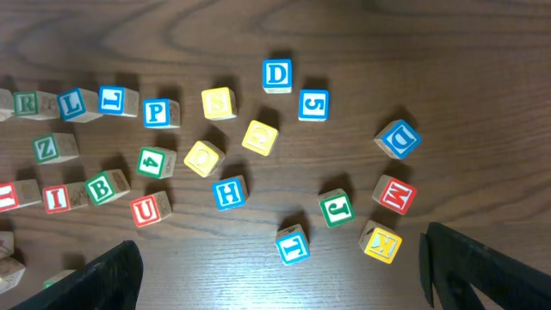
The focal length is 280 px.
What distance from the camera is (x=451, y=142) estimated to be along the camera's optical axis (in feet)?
1.013

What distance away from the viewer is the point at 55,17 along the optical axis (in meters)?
0.345

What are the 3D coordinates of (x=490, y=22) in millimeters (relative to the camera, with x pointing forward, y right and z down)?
(303, 238, -143)

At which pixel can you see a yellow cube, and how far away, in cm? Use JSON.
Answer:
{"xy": [218, 102], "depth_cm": 30.0}

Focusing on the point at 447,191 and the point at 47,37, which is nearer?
the point at 447,191

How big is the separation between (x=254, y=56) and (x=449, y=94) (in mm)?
224

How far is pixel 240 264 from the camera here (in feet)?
1.094

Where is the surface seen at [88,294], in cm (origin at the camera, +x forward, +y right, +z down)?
(7.0, -4.7, 3.6)

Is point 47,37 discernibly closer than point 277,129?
No

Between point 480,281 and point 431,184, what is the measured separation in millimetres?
275

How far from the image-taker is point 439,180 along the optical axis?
12.24 inches

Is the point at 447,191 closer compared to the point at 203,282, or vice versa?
the point at 447,191

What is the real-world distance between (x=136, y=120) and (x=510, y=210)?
17.44 inches

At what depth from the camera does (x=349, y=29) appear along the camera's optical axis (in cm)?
31.6

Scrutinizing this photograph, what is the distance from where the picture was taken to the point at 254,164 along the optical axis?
0.329 m

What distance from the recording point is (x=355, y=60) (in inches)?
12.43

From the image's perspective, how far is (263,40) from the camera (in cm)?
32.4

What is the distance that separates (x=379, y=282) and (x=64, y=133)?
411 mm
